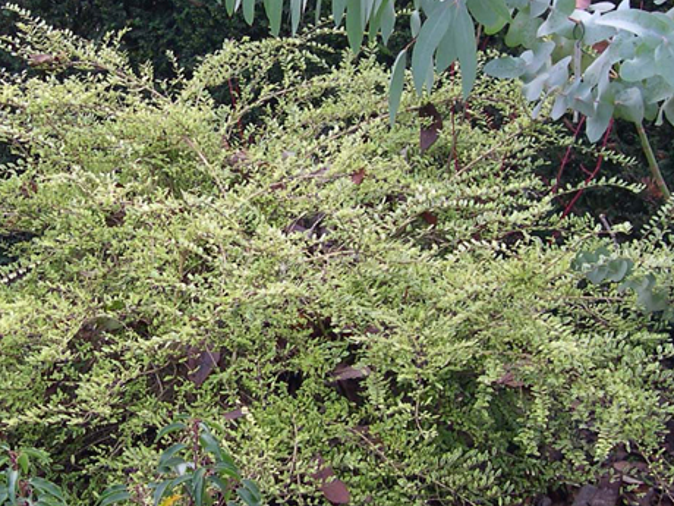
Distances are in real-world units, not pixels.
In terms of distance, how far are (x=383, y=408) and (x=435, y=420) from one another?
10.2 inches

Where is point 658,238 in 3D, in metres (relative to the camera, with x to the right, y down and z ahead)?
(0.86, -0.04, 2.47)

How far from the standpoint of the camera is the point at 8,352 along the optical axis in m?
2.40

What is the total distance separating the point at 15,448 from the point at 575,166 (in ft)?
7.72

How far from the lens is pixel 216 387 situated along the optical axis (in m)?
2.37

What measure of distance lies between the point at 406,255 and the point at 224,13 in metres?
2.32

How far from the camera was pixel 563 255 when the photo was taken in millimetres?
2279

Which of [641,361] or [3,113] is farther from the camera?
[3,113]

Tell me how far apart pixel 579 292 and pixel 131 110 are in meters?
1.46

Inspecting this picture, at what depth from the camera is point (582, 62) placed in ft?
6.82

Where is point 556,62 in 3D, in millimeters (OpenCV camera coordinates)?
(508, -442, 2136)

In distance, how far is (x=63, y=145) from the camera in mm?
2806

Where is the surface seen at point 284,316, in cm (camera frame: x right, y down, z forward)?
(-13, 16, 229)

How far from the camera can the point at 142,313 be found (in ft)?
8.02

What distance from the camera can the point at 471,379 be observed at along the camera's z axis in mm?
2415

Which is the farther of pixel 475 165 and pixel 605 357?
pixel 475 165

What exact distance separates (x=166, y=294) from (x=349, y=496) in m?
0.77

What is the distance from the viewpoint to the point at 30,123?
2852 mm

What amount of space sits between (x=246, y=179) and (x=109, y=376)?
3.36 feet

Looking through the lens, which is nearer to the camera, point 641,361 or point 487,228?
point 641,361

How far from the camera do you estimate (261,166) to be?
286 centimetres
